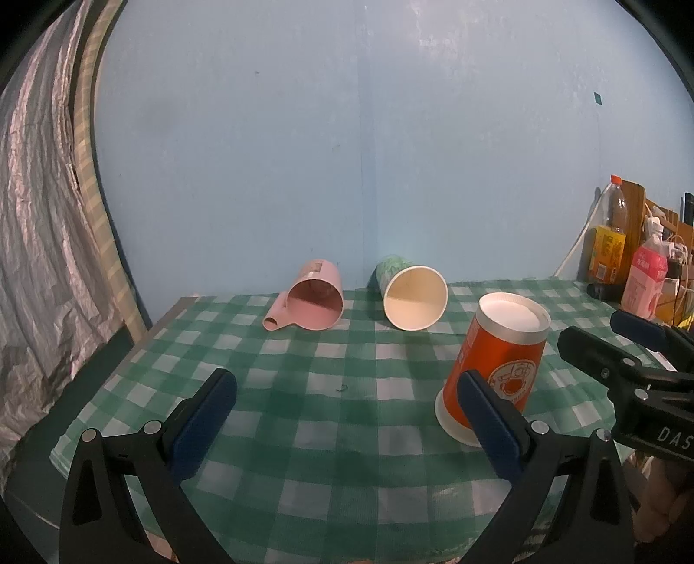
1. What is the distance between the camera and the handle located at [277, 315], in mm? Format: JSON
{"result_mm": 337}
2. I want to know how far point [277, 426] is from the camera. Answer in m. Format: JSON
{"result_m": 0.20}
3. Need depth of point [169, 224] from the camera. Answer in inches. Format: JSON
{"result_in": 15}
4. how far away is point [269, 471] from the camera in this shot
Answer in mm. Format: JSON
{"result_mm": 162}
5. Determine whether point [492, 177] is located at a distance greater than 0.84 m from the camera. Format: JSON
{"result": false}
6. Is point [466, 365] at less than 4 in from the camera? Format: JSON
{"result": false}
